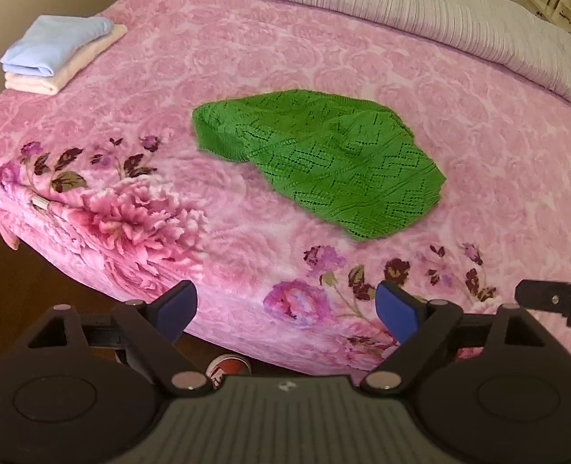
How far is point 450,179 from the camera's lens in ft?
1.99

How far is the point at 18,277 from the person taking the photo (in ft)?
2.91

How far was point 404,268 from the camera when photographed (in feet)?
1.64

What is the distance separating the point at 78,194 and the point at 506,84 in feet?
3.86

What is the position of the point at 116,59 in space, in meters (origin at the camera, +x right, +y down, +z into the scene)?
(-0.447, -0.443, 0.704)

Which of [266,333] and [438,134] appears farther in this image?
[438,134]

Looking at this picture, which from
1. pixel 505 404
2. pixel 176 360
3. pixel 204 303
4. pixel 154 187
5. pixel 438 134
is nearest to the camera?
pixel 505 404

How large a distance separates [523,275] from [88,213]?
30.76 inches

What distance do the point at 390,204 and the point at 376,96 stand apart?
0.33m

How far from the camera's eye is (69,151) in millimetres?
539

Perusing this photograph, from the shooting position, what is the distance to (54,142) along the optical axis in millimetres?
547

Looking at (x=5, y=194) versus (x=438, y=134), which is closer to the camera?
(x=5, y=194)

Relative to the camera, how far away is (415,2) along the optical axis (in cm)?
79.9

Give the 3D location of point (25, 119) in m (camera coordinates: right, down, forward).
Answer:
(-0.610, -0.248, 0.568)

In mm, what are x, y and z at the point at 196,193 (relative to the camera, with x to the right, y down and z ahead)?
(-147, -63, 530)

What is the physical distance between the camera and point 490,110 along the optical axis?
2.409ft

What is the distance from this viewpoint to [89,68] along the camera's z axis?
0.68m

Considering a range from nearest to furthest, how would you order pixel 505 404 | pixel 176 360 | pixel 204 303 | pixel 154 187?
pixel 505 404, pixel 176 360, pixel 204 303, pixel 154 187

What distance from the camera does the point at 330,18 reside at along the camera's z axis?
862 millimetres

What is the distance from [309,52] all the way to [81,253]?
2.305 feet

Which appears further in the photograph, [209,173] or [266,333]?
[209,173]

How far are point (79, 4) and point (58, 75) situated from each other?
4.446 ft

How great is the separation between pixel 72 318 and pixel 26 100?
2.791 ft
